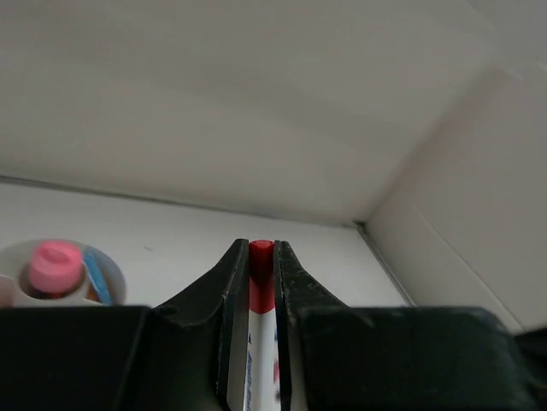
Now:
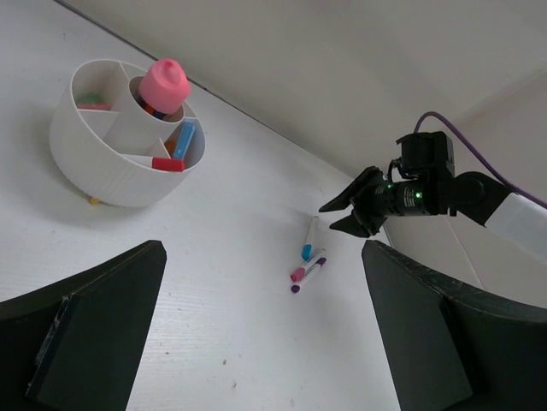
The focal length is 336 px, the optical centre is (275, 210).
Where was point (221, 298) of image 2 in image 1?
out of view
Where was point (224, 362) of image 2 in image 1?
out of view
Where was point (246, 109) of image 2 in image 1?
[203, 202]
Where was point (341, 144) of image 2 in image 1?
[312, 200]
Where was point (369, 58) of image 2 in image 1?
[301, 121]
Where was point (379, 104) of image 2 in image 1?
[332, 155]
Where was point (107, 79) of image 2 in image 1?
[15, 263]
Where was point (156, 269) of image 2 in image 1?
on the gripper
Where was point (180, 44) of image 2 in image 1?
[116, 172]
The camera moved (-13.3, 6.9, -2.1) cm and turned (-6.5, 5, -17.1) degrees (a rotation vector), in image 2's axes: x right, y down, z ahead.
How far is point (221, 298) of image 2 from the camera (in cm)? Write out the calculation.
Match in image 1: out of view, so can't triangulate
Depth by eye ≈ 41.7 cm
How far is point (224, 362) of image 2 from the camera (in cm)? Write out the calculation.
Match in image 1: out of view, so can't triangulate
Depth by eye ≈ 37.5 cm
